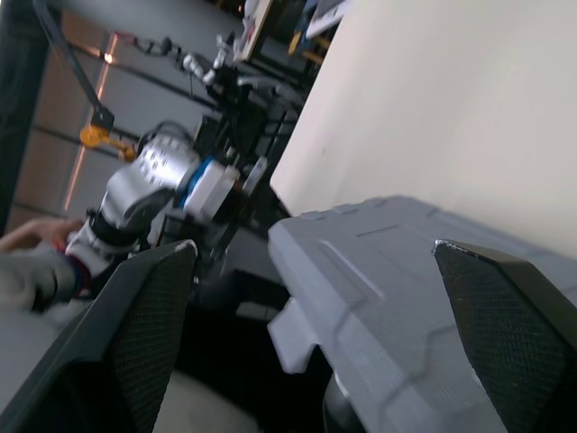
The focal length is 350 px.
I'd like the distance from the camera to the surface at <155, 187>. In centimeters, please. No need to be exact. Answer in JSON. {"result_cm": 38}
How far into the scene is the surface at <184, 199>, counting from the camera (centimeters)? No need to be exact. Answer in JSON. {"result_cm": 37}
Tell me if the surface at <132, 216> is nearer to the camera than 22 cm. Answer in JSON. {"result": false}
